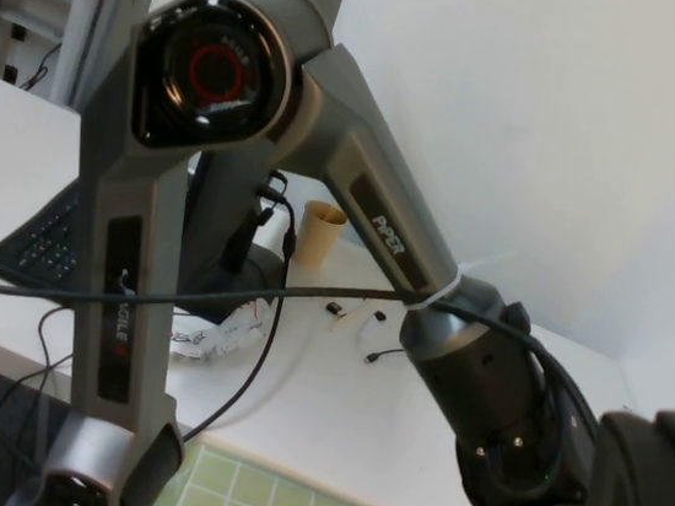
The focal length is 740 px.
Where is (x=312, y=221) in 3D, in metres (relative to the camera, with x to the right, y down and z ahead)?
(-0.036, -0.045, 1.061)

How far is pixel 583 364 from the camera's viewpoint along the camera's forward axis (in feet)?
4.192

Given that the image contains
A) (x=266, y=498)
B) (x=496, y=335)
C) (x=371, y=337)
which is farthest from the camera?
(x=371, y=337)

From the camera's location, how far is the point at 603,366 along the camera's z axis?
129.8 centimetres

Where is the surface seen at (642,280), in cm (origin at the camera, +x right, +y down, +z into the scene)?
(52.9, 4.8, 128.6)

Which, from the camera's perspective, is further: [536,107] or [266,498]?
[536,107]

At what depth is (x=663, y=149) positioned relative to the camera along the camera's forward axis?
117.5 cm

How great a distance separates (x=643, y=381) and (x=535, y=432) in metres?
0.929

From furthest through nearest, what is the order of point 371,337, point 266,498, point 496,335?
point 371,337 > point 266,498 > point 496,335

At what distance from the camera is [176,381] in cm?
82.7

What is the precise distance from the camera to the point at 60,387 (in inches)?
29.20

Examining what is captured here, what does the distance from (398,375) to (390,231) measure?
66.1cm

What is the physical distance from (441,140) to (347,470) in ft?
2.093

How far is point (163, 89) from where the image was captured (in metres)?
0.332

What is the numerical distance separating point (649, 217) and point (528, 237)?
0.651ft

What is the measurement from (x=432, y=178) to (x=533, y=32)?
28.5cm

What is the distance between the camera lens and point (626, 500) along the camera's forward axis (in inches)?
3.79

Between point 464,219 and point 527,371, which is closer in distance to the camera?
point 527,371

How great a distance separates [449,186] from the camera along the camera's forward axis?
1.286m

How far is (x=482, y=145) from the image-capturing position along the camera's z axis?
4.070 ft

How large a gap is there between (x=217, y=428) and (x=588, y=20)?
805 millimetres

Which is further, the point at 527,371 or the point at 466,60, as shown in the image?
the point at 466,60

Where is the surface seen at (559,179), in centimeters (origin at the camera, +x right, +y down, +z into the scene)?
(36.8, -12.1, 123.5)
